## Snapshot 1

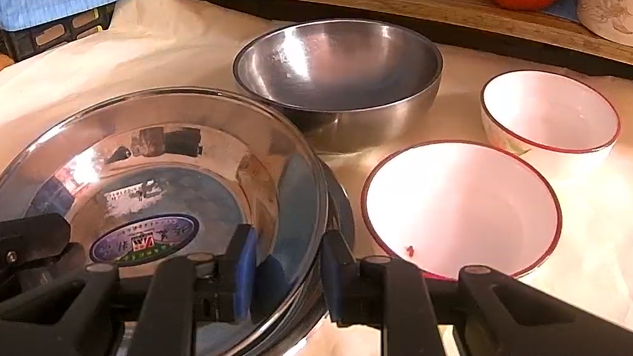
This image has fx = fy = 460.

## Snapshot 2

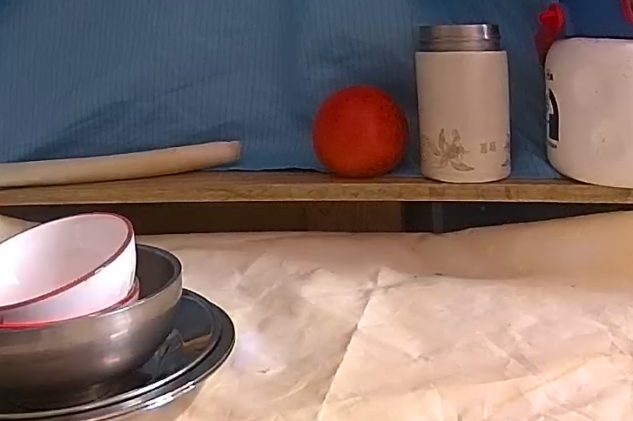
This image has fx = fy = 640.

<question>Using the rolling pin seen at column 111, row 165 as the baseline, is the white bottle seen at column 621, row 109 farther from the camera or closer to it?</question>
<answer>closer</answer>
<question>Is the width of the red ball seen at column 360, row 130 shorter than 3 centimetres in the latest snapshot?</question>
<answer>No.</answer>
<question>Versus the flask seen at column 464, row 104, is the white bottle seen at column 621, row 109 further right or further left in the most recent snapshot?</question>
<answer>right</answer>
